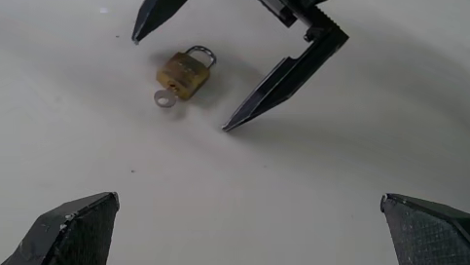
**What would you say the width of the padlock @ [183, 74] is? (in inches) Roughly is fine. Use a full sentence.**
The padlock @ [183, 74] is approximately 1 in in width.

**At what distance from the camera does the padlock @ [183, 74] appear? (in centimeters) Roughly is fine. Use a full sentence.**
The distance between the lens and the padlock @ [183, 74] is 22 cm.

